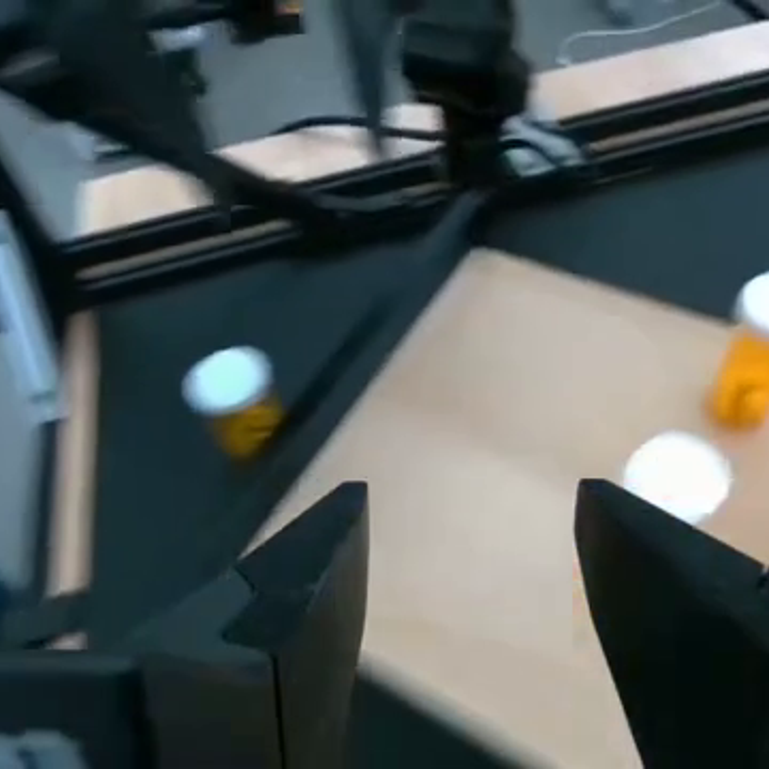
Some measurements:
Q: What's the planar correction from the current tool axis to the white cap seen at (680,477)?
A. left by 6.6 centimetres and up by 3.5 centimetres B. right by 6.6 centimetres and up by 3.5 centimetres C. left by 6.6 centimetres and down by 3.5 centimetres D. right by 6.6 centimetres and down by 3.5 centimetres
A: D
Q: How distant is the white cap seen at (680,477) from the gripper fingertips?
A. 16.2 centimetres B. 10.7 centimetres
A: B
